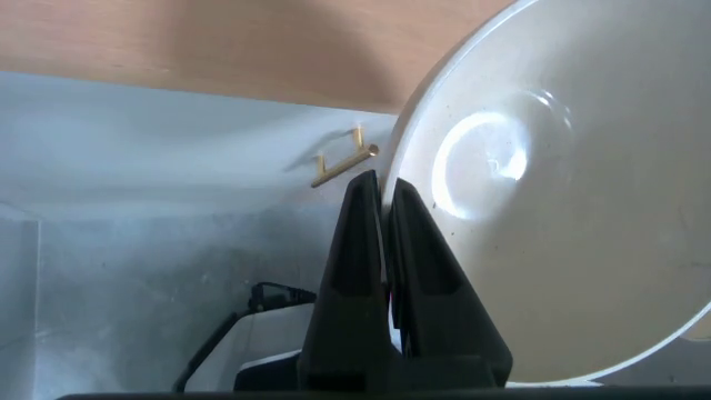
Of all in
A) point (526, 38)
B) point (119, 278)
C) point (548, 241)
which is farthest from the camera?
point (119, 278)

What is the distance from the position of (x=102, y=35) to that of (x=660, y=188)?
245 millimetres

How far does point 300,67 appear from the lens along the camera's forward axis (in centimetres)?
20.2

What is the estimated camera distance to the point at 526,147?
0.16m

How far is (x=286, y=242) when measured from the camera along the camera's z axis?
877 millimetres

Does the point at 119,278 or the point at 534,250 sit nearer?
the point at 534,250

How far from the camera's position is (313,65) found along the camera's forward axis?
206mm

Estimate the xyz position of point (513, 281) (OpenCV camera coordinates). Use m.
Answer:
(0.072, 0.035, 0.162)

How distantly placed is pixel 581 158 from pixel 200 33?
0.19 meters

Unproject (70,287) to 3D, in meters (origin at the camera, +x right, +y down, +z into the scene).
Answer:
(-0.553, 0.164, 0.694)

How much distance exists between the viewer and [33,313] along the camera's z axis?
668 millimetres

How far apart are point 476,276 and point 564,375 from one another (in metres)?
0.05

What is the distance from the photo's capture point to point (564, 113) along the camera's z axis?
5.97 inches

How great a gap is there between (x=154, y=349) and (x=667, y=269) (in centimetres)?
85.9

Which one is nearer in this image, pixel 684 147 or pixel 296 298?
pixel 684 147

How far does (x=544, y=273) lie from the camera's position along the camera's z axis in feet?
0.53

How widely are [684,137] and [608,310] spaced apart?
0.07 meters

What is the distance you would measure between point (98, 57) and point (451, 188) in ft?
0.54

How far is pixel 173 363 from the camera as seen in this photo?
758mm

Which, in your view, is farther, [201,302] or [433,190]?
[201,302]

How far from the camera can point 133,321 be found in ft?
2.43

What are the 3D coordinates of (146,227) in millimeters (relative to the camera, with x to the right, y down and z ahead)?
(-429, 50, 739)

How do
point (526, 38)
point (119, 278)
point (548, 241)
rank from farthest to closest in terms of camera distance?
point (119, 278)
point (548, 241)
point (526, 38)
